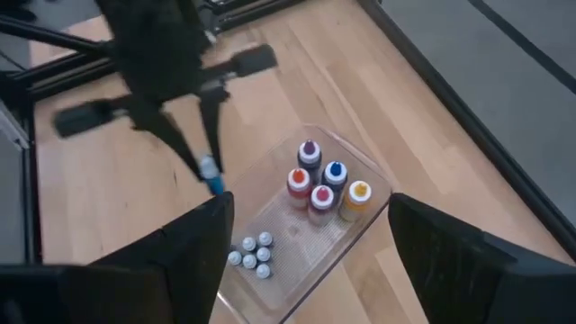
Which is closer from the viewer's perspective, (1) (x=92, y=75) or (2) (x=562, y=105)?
(1) (x=92, y=75)

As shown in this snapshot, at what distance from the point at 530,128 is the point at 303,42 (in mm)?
1391

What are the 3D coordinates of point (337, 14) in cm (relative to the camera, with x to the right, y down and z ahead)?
(10.9, -31.0, 61.7)

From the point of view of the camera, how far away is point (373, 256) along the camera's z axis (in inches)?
16.29

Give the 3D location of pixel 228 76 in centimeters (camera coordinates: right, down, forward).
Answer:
(-4.9, -6.9, 24.3)

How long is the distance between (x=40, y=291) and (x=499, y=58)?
2017 mm

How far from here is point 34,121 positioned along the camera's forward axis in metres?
0.562

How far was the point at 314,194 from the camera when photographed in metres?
0.370

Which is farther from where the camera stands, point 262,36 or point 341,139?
point 262,36

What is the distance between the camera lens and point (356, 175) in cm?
46.6

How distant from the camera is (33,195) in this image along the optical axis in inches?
19.24

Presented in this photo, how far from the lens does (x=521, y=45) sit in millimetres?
1609

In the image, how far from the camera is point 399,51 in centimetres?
56.2

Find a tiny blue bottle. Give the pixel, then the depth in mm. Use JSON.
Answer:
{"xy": [213, 181], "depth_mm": 279}

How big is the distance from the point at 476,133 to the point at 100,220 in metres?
0.630

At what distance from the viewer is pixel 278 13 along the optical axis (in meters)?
0.632

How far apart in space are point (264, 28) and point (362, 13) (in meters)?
0.210

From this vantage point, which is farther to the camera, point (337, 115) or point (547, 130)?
point (547, 130)
